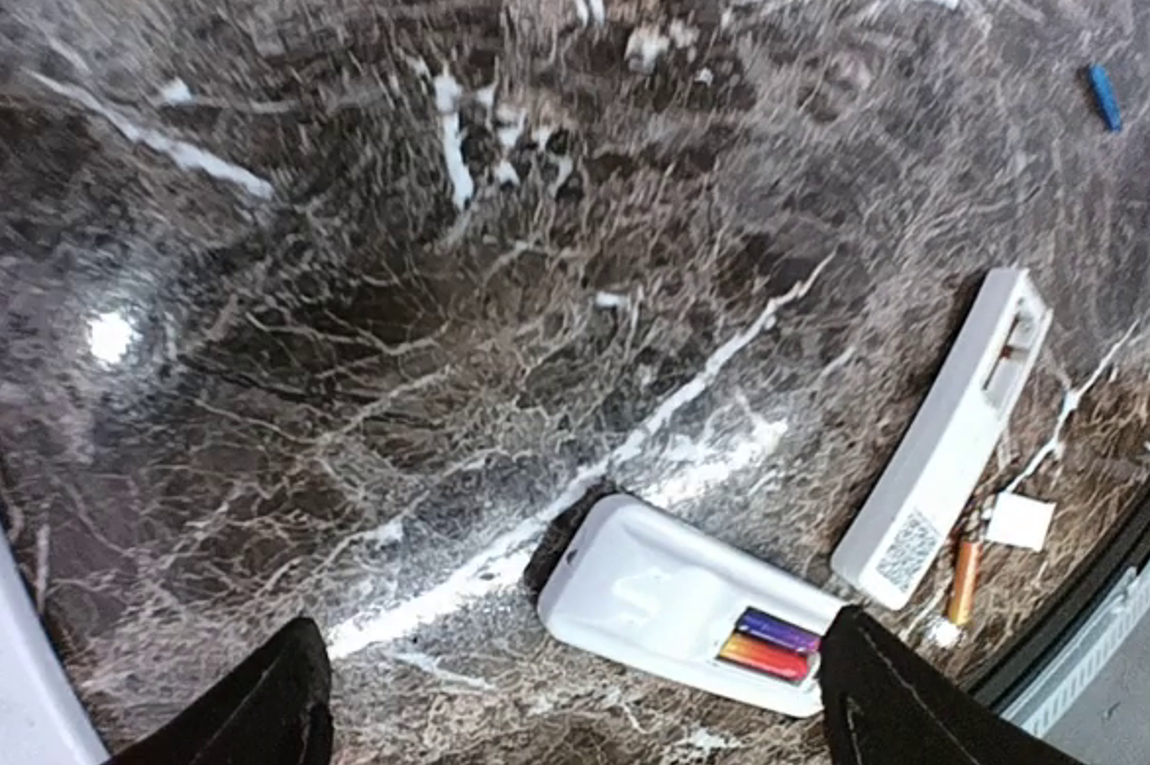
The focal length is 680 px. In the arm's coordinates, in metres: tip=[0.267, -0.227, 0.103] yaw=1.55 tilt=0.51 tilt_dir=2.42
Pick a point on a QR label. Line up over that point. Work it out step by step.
QR label: at (917, 542)
Spot straight below the gripper: (454, 477)
Offset right in the picture ≈ 0.166 m
Offset up in the picture ≈ -0.046 m
Picture right, in the arm's axes = (cos(yaw), sin(yaw)) = (cos(1.55), sin(1.55)) = (0.021, 1.000)
Picture up, in the arm's axes = (-sin(yaw), cos(yaw)) = (-1.000, 0.021)
Move = offset right * picture right + offset up * picture up = 0.166 * (0.021, 1.000) + (-0.046) * (-1.000, 0.021) = (0.049, 0.165) m
Target = tip + move = (0.267, -0.227) + (0.049, 0.165) = (0.316, -0.062) m
Distance to move = sqrt(0.049^2 + 0.165^2) = 0.172 m
Lined up to begin with (within 0.02 m)? 0.172 >= 0.02, so no
